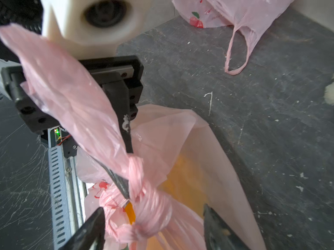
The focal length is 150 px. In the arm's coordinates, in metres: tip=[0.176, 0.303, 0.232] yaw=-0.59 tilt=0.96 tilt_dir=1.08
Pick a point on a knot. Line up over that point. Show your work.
Knot: at (151, 214)
Spot straight below the gripper: (157, 213)
Gap right in the picture ~ -0.004 m
Gap up in the picture ~ 0.000 m
Picture right, in the arm's axes = (cos(yaw), sin(yaw)) = (cos(-0.59), sin(-0.59)) = (0.831, -0.556)
Picture up, in the arm's axes = (-sin(yaw), cos(yaw)) = (0.556, 0.831)
Move = gap right * picture right + gap up * picture up = -0.004 * (0.831, -0.556) + 0.000 * (0.556, 0.831) = (-0.003, 0.002) m
Target = tip + move = (0.176, 0.303) + (-0.003, 0.002) = (0.173, 0.305) m
Distance to move = sqrt((-0.003)**2 + 0.002**2) = 0.004 m
Lined up before moving (within 0.02 m)? 0.004 < 0.02, so yes
